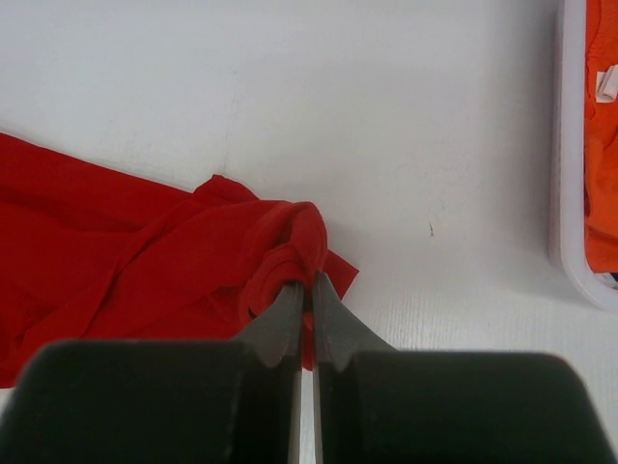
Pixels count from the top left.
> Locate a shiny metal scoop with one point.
no shiny metal scoop in this image
